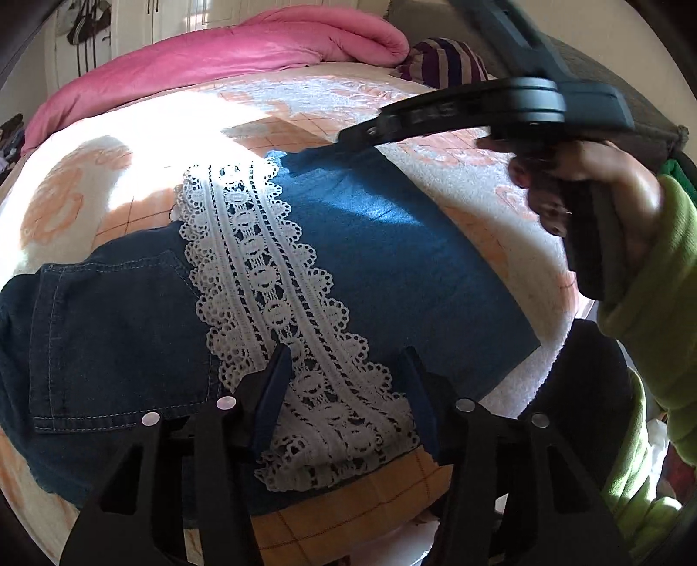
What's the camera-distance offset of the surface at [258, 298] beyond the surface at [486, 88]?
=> 2.2 inches
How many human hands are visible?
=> There is one human hand visible.
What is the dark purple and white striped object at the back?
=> A cushion
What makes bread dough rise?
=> Yeast
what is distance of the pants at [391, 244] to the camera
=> 6.6 inches
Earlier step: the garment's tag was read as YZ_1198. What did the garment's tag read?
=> YZ_1198
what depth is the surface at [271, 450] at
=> 3.1 inches
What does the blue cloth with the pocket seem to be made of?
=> Denim
